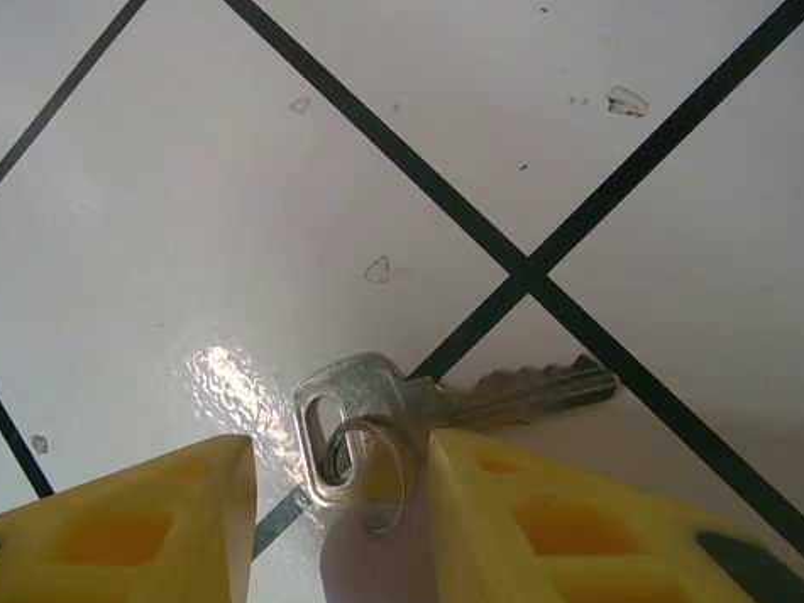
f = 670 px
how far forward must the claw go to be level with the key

About 2.2 cm.

